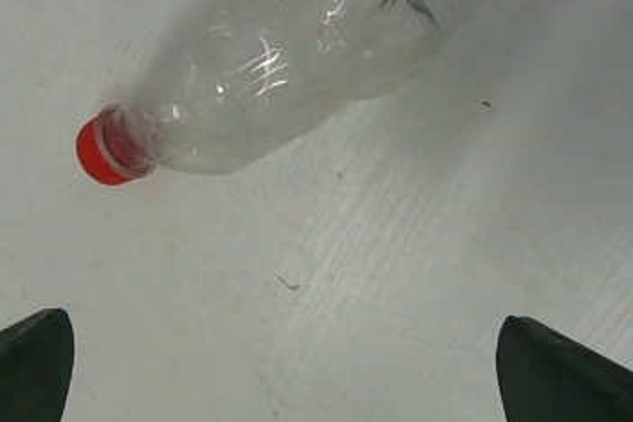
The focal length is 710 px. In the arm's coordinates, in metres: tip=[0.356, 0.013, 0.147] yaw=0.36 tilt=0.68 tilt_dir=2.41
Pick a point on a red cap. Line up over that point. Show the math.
Red cap: at (105, 148)
Where the gripper would land: (418, 193)
Error right in the image ~ -0.121 m
Error up in the image ~ 0.016 m
Image right, in the arm's axes = (cos(yaw), sin(yaw)) = (cos(0.36), sin(0.36)) = (0.936, 0.352)
Image up, in the arm's axes = (-sin(yaw), cos(yaw)) = (-0.352, 0.936)
Move = error right * image right + error up * image up = -0.121 * (0.936, 0.352) + 0.016 * (-0.352, 0.936) = (-0.119, -0.028) m
New position = tip + move = (0.356, 0.013) + (-0.119, -0.028) = (0.237, -0.015) m
Length of the move = sqrt((-0.119)**2 + (-0.028)**2) = 0.122 m
Lined up before the move (within 0.02 m)? 0.122 >= 0.02, so no
